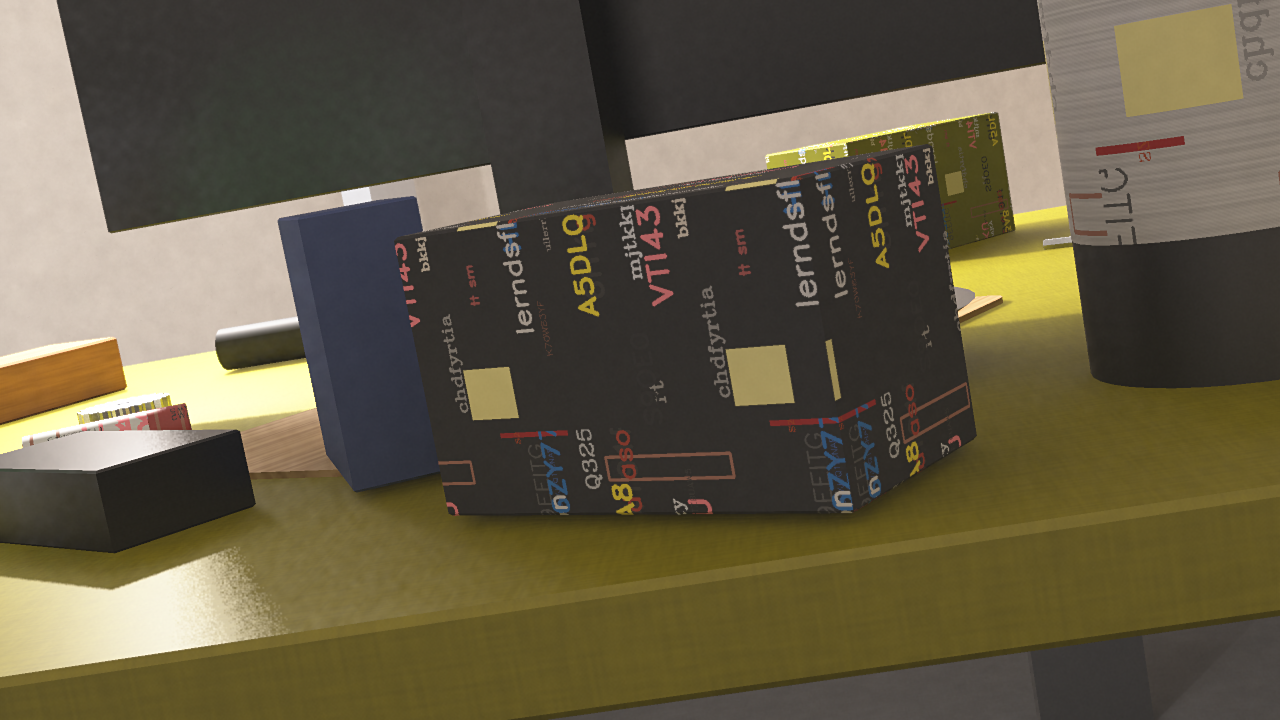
| the box @ (x=695, y=344) z distance from camera | 373 millimeters |
| the monitor @ (x=474, y=86) camera depth | 742 millimeters |
| point (x=91, y=582) depth value | 442 millimeters |
| nearest to cam (point (x=233, y=360)|point (x=196, y=350)) | point (x=233, y=360) |
| range to point (x=695, y=419) | 377 millimeters |
| estimated depth of point (x=307, y=341) | 539 millimeters |
| distance the monitor @ (x=474, y=86) to the box @ (x=695, y=344) | 398 millimeters |
